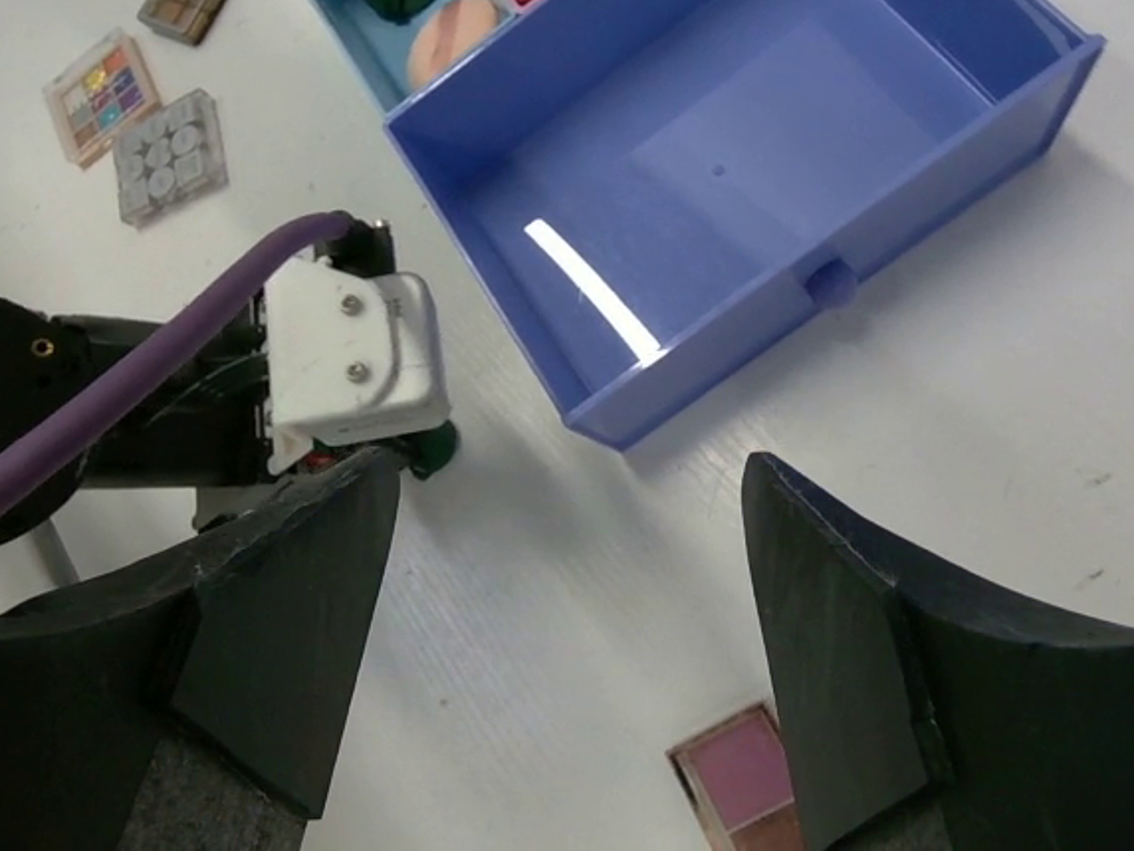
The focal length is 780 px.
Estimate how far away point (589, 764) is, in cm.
32.0
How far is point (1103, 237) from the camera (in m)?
0.31
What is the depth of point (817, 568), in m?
0.10
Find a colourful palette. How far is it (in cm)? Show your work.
Position in the image: (106, 92)
Endpoints: (58, 134), (142, 63)
Span in the image = sqrt((142 - 58)^2 + (134 - 63)^2) = 110 px
True span: about 7.6 cm
Distance = focal length * true span / span in the image = 780 * 7.6 / 110 = 53.9 cm
